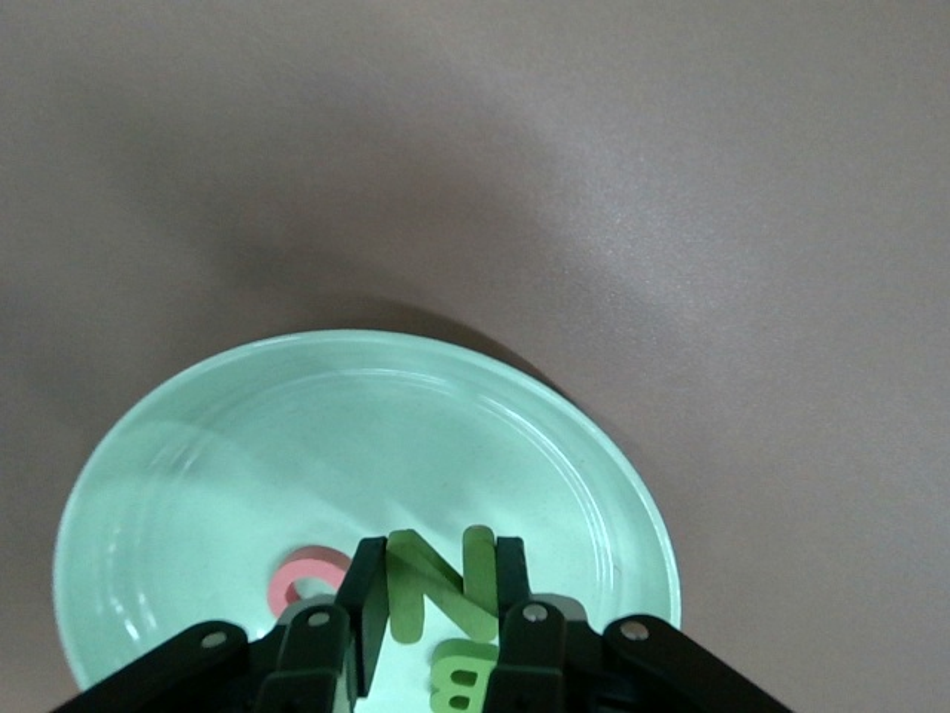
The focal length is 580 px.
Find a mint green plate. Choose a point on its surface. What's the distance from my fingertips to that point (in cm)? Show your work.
Where the fingertips would meet: at (440, 568), depth ≈ 16.4 cm
Mint green plate: at (331, 438), depth ≈ 18.9 cm
Forward = object depth − fingertip depth = 18.9 − 16.4 = 2.5 cm
Right of the fingertips ≈ -3.7 cm
Down from the fingertips ≈ -3.3 cm
Straight-line distance = √(forward² + right² + down²) = √(2.5² + (-3.7)² + (-3.3)²) = 5.6 cm
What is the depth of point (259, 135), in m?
0.166
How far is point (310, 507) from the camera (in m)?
0.196
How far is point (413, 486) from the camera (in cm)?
19.3
